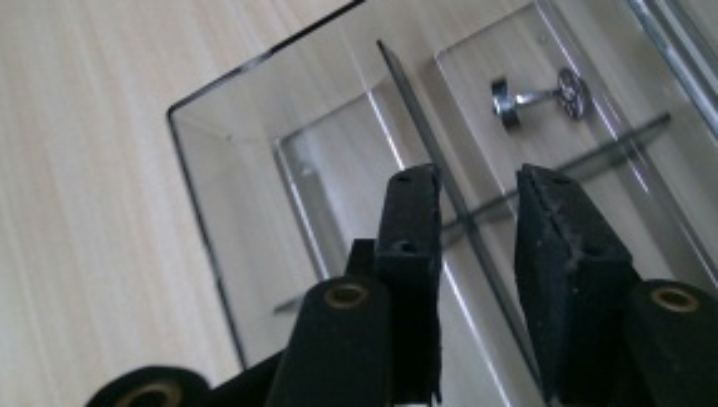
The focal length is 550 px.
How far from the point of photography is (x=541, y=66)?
0.544ft

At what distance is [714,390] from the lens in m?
0.051

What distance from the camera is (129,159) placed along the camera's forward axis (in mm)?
222

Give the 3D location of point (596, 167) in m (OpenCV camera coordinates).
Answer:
(0.071, -0.011, 0.155)

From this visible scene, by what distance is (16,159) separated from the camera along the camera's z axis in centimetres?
24.3

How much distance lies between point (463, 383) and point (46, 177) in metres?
0.184

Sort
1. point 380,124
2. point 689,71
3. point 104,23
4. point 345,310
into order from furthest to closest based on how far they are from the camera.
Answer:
1. point 104,23
2. point 380,124
3. point 689,71
4. point 345,310

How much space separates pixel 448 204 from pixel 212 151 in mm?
74

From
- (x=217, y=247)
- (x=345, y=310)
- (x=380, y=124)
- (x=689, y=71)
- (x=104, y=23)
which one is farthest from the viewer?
(x=104, y=23)

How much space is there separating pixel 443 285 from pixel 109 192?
0.137 meters

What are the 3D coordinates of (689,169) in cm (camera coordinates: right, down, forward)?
(9.4, -0.9, 14.6)

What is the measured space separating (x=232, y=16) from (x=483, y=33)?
101 millimetres

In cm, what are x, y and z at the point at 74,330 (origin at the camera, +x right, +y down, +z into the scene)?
(-10.4, 4.6, 21.7)

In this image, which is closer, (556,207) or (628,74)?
(556,207)

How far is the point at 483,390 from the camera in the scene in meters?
0.158

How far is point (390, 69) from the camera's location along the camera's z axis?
0.554 ft

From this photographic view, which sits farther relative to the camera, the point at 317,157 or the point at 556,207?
the point at 317,157

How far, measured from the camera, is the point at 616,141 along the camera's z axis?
154mm

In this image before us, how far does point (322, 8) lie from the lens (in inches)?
7.93

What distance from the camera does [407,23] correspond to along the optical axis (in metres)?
0.161

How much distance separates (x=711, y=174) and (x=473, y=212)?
6.9cm

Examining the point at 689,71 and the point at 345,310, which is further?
the point at 689,71

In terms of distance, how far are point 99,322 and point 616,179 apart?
0.186 meters
